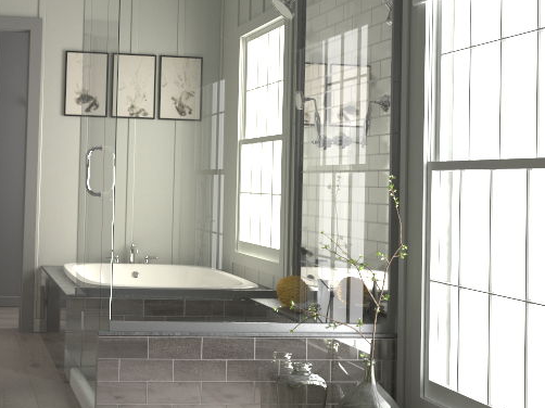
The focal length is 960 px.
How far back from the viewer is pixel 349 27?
4.13 meters

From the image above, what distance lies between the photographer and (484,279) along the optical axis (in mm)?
3559

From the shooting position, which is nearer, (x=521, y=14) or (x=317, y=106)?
(x=521, y=14)

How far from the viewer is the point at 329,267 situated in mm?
4122

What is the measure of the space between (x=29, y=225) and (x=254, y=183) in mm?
2967

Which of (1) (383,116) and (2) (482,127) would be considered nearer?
(2) (482,127)

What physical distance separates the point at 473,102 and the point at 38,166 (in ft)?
12.1

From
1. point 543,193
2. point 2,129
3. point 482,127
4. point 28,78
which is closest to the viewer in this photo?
point 543,193

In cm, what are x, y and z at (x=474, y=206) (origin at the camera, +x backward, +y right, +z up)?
(-362, 71, 0)

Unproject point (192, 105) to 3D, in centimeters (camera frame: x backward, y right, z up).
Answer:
(-393, -32, 40)

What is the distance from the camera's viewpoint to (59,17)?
21.5 ft

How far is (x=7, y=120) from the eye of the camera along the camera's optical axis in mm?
7715

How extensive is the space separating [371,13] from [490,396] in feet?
5.33

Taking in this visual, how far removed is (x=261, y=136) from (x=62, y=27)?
306 cm

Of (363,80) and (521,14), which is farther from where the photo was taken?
(363,80)

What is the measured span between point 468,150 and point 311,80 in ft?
2.39

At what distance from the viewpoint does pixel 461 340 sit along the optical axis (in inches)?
146

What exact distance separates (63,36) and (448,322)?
12.6 ft

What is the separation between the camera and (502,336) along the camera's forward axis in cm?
345

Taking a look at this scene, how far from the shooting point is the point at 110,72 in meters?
4.01

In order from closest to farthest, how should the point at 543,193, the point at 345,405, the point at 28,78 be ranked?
the point at 543,193, the point at 345,405, the point at 28,78

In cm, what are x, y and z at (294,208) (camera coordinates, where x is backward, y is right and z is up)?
(-407, 9, -2)

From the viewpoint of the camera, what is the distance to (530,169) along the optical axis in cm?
330
